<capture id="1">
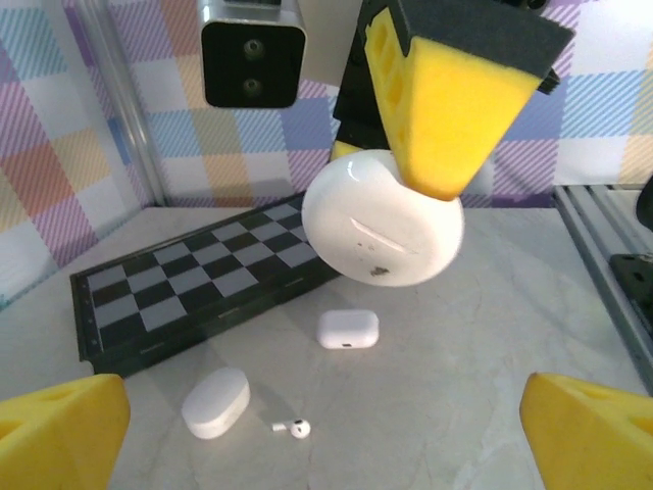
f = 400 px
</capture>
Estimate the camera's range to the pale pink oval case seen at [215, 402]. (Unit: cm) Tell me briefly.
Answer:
Maybe 31.5 cm.
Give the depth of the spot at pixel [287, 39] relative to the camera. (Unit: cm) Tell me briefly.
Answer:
The spot at pixel [287, 39] sits about 15.6 cm away.
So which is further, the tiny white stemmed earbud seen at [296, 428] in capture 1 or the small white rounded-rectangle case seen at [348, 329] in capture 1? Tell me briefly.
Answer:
I'd go with the small white rounded-rectangle case.
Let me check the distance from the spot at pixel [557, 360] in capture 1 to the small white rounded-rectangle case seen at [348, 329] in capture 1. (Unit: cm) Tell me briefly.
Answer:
Best guess: 18.1 cm.
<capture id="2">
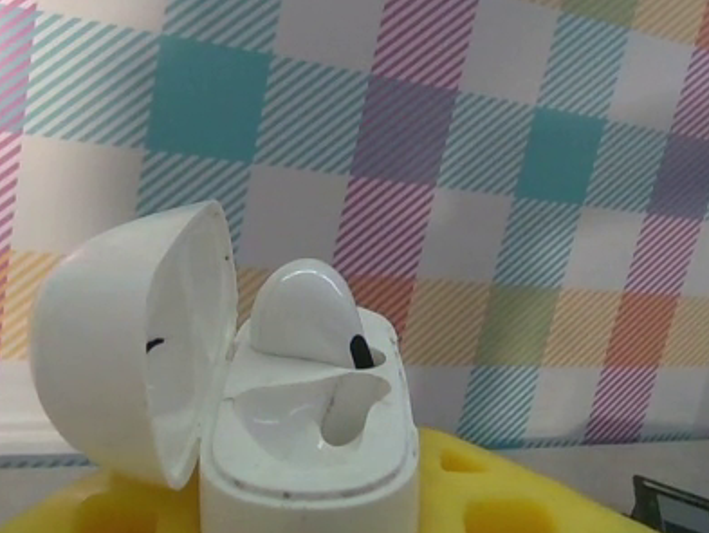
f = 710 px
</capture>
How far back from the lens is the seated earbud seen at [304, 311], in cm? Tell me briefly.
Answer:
It's 8.1 cm away.
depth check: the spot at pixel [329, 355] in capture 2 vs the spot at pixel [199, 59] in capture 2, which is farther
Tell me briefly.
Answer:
Farther: the spot at pixel [199, 59] in capture 2
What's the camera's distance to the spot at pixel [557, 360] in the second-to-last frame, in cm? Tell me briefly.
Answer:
33.8 cm, roughly.
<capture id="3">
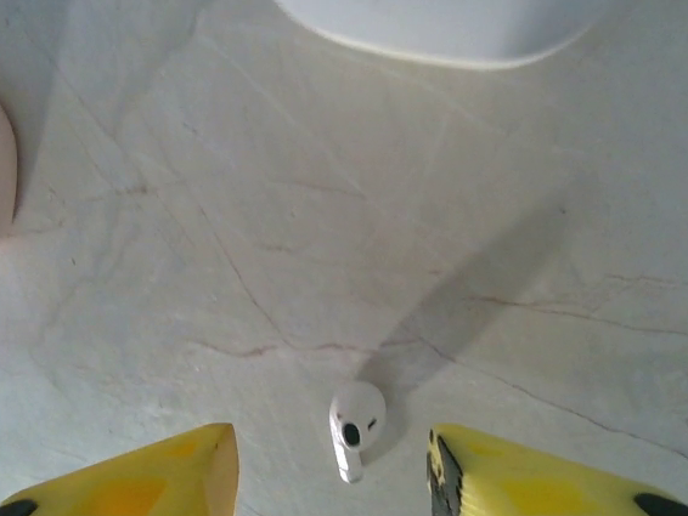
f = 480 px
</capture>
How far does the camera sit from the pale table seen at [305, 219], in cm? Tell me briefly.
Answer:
Close to 11.4 cm.
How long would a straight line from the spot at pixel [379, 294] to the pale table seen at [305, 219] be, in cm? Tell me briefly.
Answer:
Estimated: 2.5 cm.
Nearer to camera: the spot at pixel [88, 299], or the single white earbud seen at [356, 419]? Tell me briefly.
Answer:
The single white earbud seen at [356, 419], it seems.
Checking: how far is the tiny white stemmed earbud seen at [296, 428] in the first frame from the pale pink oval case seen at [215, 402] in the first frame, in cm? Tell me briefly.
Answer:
About 6.7 cm, straight-line.
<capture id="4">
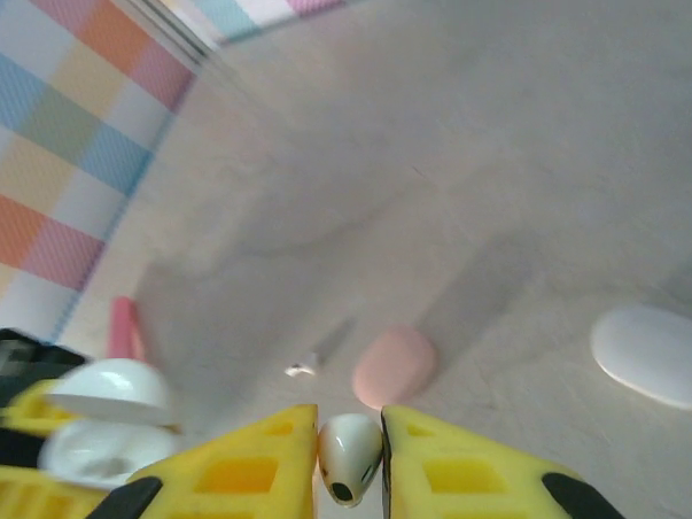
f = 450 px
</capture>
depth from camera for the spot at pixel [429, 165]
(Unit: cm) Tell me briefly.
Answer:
38.0 cm, roughly.
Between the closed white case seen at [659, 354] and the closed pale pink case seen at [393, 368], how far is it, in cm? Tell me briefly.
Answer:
My estimate is 14.5 cm.
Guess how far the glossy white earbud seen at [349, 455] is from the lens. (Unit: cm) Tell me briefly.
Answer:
I'd estimate 8.1 cm.
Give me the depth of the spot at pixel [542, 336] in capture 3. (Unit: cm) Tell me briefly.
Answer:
10.4 cm or so.
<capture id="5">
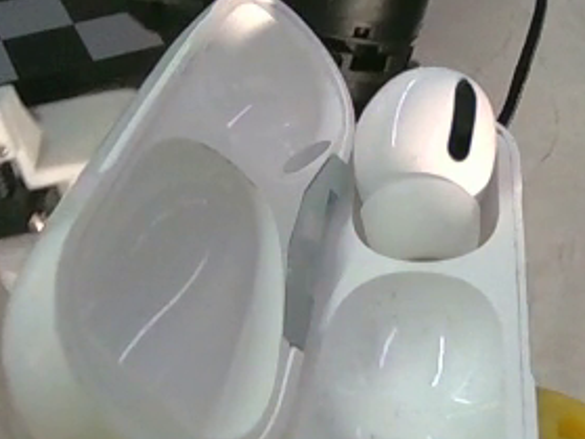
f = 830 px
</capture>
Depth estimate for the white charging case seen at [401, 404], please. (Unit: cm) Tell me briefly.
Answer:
Depth: 6.9 cm.
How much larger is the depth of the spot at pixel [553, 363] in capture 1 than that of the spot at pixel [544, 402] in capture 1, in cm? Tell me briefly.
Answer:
25.3 cm more distance.
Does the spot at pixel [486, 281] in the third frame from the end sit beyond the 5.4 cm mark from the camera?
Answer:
yes
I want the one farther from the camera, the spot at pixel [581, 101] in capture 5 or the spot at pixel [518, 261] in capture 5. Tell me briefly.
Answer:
The spot at pixel [581, 101] in capture 5 is further.
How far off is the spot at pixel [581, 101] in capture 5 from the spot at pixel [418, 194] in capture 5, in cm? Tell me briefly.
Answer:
My estimate is 46.4 cm.
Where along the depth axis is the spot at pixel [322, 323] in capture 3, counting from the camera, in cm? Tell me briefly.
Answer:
Estimated at 12.1 cm.
